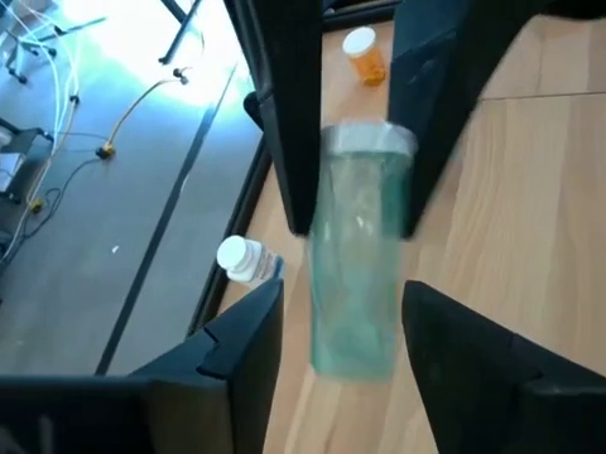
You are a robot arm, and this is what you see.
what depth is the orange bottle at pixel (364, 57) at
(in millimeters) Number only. 532
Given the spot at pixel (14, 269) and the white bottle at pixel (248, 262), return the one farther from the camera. spot at pixel (14, 269)
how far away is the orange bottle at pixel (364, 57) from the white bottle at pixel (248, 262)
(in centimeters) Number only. 30.8
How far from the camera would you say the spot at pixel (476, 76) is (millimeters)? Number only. 97
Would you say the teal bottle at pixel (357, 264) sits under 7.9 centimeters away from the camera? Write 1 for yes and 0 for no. 0
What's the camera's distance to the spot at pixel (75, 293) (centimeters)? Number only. 209.4
